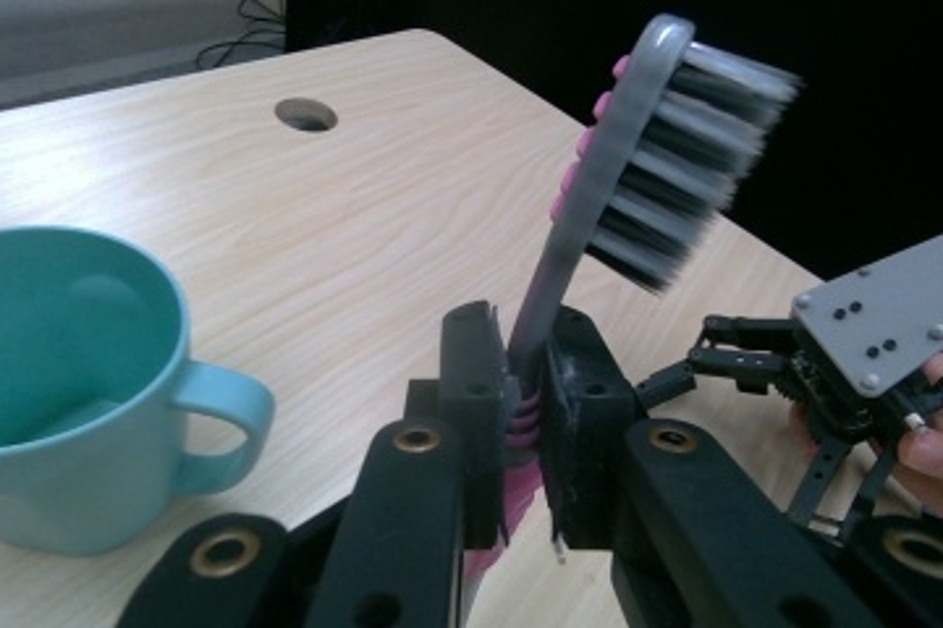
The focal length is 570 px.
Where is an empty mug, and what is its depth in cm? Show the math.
Location: (37, 380)
Edge pixels: (89, 234), (89, 553)
Apparent size = 553 - 234 = 319 px
Physical size ≈ 11.7 cm
Depth = focal length · physical size / apparent size = 570 · 11.7 / 319 = 20.9 cm
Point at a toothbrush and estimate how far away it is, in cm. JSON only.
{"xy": [656, 145], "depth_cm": 8.0}
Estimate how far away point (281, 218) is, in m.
0.367
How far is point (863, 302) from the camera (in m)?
0.244
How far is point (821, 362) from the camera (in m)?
0.277
